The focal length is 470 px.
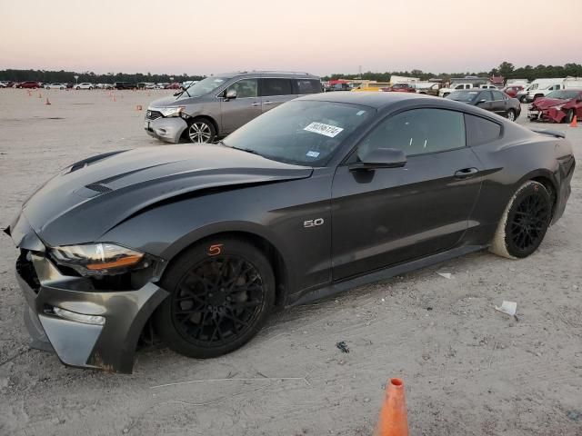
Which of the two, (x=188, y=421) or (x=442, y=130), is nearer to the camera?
(x=188, y=421)

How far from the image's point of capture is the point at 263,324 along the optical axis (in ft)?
9.49

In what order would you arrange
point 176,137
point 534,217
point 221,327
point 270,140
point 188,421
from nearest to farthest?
point 188,421
point 221,327
point 270,140
point 534,217
point 176,137

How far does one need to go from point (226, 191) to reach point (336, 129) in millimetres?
1048

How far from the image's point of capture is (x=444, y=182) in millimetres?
3479

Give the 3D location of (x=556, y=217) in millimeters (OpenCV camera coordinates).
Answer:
(2541, -4, 4508)

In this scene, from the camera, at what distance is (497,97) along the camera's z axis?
1744 centimetres

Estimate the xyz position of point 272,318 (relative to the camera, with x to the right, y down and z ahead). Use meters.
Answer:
(-0.13, 0.69, 3.23)

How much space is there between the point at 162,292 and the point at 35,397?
842 millimetres

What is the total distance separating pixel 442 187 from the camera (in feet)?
11.4

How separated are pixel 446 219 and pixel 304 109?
4.62ft

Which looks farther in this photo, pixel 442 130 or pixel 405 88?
pixel 405 88

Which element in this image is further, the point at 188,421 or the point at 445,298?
the point at 445,298

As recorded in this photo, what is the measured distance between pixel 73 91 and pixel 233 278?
70946mm

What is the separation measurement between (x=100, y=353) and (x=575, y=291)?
11.3 feet

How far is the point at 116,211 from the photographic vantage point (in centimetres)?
241

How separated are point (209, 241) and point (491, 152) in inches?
100

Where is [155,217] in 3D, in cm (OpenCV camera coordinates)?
(-69, 0, 240)

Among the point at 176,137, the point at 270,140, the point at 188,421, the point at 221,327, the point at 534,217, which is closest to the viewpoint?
the point at 188,421

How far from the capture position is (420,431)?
7.27 ft

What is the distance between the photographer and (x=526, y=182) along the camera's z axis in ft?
13.4

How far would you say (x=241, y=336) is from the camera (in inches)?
109

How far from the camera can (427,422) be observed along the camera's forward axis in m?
2.27
